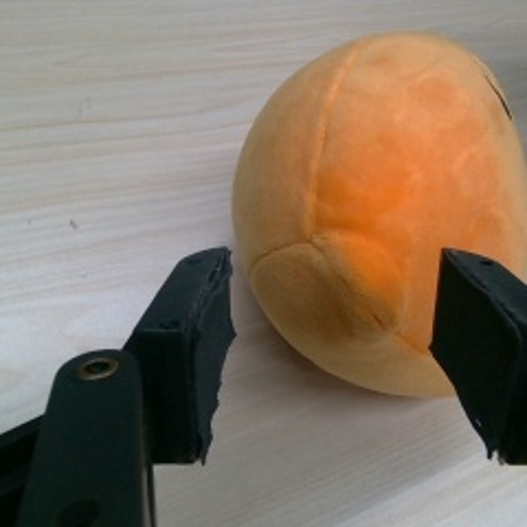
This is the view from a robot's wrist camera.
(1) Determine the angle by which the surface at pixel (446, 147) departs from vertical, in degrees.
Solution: approximately 66 deg
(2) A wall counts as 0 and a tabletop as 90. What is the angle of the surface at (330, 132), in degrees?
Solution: approximately 62 deg
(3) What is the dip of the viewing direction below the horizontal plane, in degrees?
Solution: approximately 56 deg
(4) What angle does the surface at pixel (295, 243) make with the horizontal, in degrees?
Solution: approximately 63 deg
